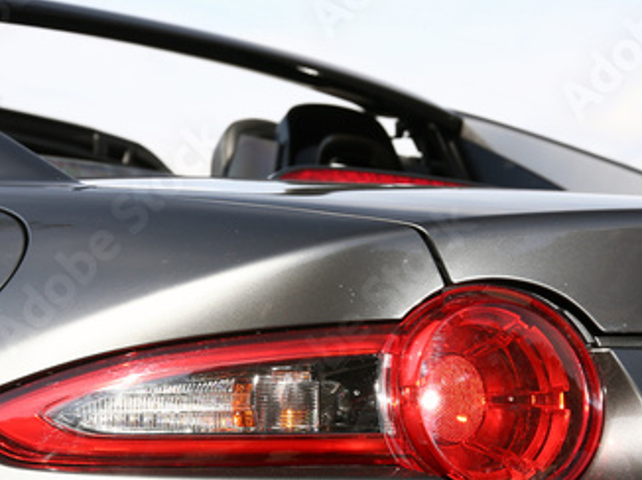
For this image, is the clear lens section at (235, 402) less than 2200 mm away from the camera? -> Yep
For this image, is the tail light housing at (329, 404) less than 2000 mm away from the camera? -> Yep
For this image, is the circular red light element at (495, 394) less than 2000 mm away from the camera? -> Yep
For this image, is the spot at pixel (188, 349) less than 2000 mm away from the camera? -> Yep
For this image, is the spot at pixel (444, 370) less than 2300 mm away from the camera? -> Yep
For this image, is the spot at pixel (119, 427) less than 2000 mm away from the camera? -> Yep
